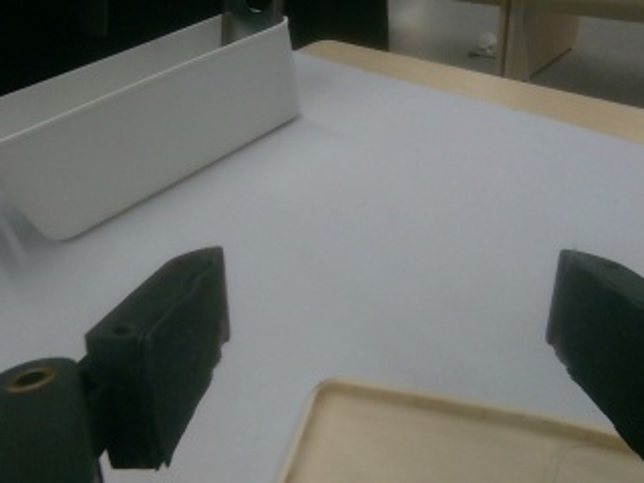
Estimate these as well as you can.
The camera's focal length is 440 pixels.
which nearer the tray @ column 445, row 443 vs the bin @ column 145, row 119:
tray
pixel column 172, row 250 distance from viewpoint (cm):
34
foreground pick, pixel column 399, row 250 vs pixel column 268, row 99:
pixel column 399, row 250
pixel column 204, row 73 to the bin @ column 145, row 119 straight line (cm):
6
